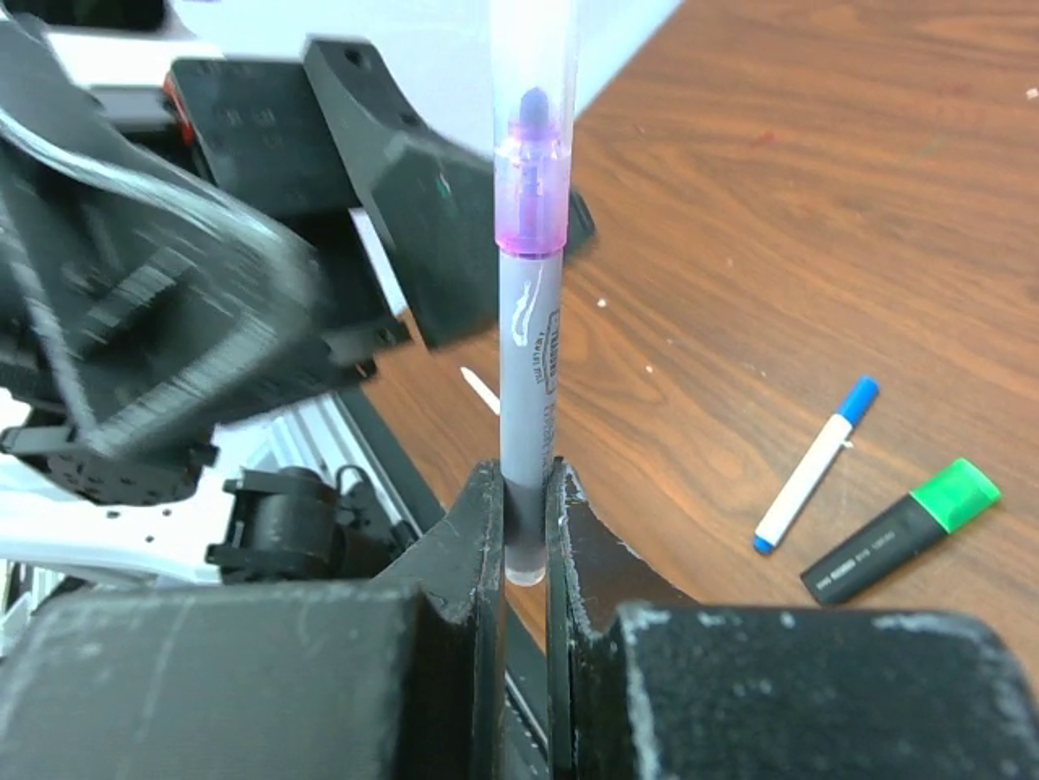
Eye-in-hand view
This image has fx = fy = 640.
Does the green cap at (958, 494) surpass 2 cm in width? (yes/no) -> Yes.
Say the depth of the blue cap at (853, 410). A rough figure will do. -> ~38 cm.
